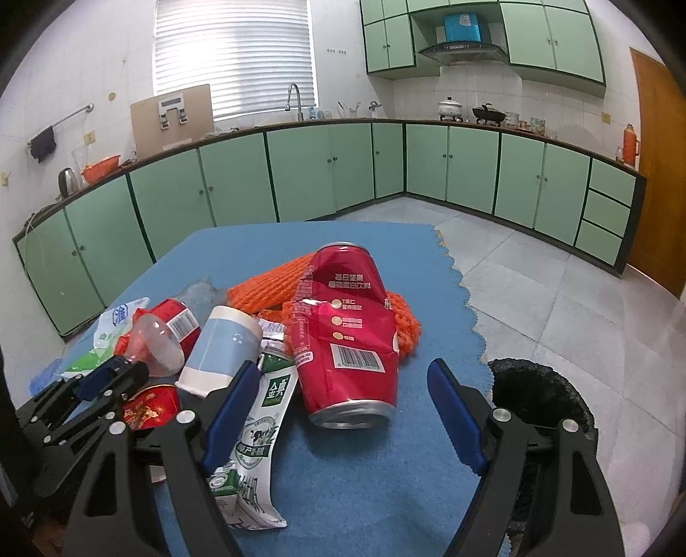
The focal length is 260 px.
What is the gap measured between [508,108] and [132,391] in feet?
8.960

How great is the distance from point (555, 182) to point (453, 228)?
866mm

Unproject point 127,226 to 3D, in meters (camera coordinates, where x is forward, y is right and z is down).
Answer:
(1.045, -1.180, -0.361)

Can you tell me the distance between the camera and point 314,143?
1560 mm

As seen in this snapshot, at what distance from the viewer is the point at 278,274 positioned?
28.5 centimetres

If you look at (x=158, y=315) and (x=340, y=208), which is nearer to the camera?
(x=158, y=315)

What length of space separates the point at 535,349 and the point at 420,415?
90.9 cm

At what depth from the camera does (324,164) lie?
1685mm

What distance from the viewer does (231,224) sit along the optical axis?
1.477 m

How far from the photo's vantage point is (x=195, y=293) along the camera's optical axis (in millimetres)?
231

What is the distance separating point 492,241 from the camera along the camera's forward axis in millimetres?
1510

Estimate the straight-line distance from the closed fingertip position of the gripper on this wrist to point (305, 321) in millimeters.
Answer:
66

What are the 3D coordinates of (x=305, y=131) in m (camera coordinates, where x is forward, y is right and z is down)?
(1.484, -0.250, -1.054)

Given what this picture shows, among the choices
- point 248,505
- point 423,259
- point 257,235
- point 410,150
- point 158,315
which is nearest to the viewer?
point 248,505

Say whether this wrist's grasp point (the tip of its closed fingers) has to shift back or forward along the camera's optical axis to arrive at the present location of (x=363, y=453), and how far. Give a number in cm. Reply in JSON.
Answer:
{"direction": "forward", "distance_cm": 2.3}

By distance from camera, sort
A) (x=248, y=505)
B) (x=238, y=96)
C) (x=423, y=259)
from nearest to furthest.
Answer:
1. (x=248, y=505)
2. (x=423, y=259)
3. (x=238, y=96)

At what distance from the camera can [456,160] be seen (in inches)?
70.61

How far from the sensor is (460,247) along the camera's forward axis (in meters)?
1.453

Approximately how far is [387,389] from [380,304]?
0.250 ft

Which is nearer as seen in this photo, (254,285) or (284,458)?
(284,458)

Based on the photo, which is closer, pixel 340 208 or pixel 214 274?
pixel 214 274

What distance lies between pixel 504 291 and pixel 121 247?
6.583 ft

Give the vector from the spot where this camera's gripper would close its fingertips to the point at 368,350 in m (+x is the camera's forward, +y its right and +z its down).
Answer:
(0.054, 0.016, 0.005)

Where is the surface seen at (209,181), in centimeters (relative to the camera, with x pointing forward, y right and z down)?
(127.2, -76.8, -63.9)

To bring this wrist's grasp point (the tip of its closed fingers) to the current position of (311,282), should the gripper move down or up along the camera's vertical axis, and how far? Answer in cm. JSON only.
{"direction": "up", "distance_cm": 4.4}

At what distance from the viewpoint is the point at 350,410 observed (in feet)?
0.449

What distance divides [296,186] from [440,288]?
158.5cm
